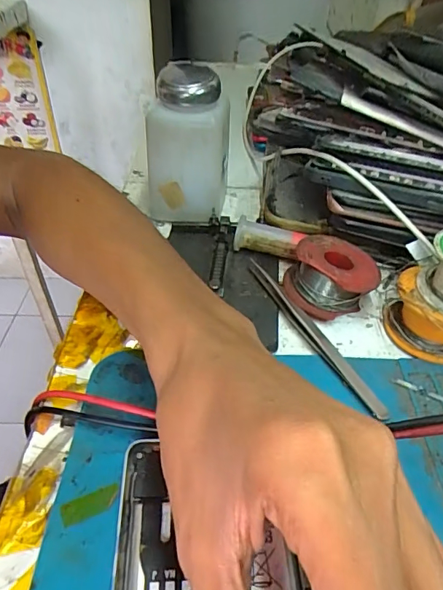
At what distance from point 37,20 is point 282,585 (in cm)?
175.1

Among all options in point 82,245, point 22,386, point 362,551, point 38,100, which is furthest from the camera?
point 22,386

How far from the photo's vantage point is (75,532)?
18.2 cm

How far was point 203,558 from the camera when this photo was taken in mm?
134

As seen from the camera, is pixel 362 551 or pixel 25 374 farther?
pixel 25 374

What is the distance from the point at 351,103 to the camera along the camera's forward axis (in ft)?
1.01

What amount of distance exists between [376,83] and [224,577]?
0.30m

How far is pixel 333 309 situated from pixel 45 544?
0.19 metres

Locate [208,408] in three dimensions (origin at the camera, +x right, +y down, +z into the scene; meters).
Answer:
(-0.004, 0.034, 0.139)

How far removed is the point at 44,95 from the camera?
138.2cm

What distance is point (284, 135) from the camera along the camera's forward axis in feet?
1.37

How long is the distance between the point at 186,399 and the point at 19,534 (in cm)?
9.7

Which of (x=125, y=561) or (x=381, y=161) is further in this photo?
(x=381, y=161)

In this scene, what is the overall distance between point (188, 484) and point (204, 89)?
24.6cm

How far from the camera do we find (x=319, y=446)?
108 millimetres

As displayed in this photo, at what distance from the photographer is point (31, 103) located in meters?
1.38

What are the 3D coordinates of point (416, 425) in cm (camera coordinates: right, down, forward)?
(7.4, 4.9, 17.4)

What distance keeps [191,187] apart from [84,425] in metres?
0.21

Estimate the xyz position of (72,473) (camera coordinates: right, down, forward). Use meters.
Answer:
(-0.065, 0.077, 0.201)

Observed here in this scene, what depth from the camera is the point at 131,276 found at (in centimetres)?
21.6

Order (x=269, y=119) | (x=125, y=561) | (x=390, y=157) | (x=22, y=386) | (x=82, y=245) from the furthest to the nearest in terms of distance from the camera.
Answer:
1. (x=22, y=386)
2. (x=269, y=119)
3. (x=390, y=157)
4. (x=82, y=245)
5. (x=125, y=561)

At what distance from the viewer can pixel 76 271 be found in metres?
0.27

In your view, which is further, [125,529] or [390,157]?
[390,157]
